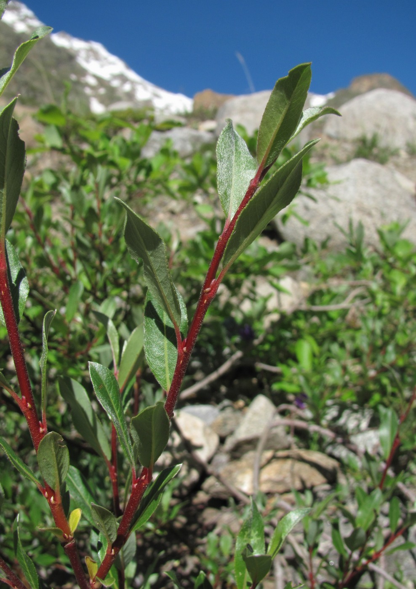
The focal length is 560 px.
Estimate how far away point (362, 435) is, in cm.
70.4
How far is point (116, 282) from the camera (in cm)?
61.8
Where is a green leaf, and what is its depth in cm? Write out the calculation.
Location: (152, 262)
Endpoints: (119, 198), (179, 325)
Span in pixels = √((179 − 119)² + (325 − 198)²) = 140 px
Real span ≈ 4.8 cm
Distance from the camera = focal length × real span ÷ span in pixels = 560 × 4.8 ÷ 140 = 19.2 cm
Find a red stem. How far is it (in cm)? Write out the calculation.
Location: (205, 298)
Endpoints: (166, 412), (260, 168)
Span in pixels = √((260 − 166)² + (412 − 168)²) = 261 px
Real span ≈ 9.1 cm
Distance from the camera = focal length × real span ÷ span in pixels = 560 × 9.1 ÷ 261 = 19.5 cm
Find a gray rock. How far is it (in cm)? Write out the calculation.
Location: (280, 471)
Endpoints: (206, 481), (337, 466)
Span in pixels = √((337 − 206)² + (481 − 466)²) = 132 px
Real span ≈ 16.5 cm
Distance from the camera = focal length × real span ÷ span in pixels = 560 × 16.5 ÷ 132 = 70.0 cm
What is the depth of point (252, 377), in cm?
91.9
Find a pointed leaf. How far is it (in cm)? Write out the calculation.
Location: (266, 205)
Endpoints: (222, 262), (316, 139)
Span in pixels = √((316 − 222)² + (262 − 139)²) = 155 px
Real span ≈ 5.0 cm
Distance from the camera = focal length × real span ÷ span in pixels = 560 × 5.0 ÷ 155 = 18.1 cm
